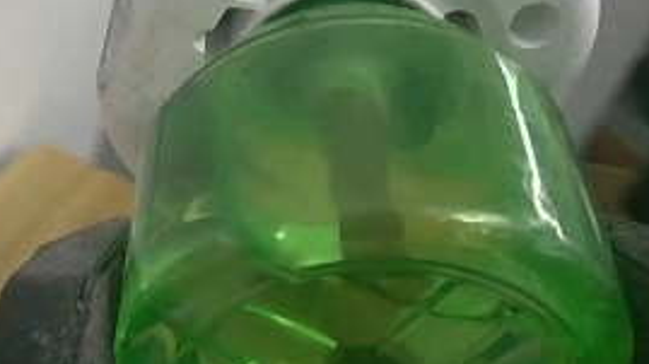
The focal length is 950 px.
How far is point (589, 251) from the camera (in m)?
0.074
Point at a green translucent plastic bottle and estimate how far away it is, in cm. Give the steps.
Location: (375, 314)
Endpoints: (131, 251), (606, 251)
Apparent size = 606 − 131 = 475 px
True size ≈ 3.8 cm
Distance = focal length × true size ÷ apparent size = 950 × 3.8 ÷ 475 = 7.6 cm
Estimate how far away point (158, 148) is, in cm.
8.9
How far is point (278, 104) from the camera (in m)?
0.084
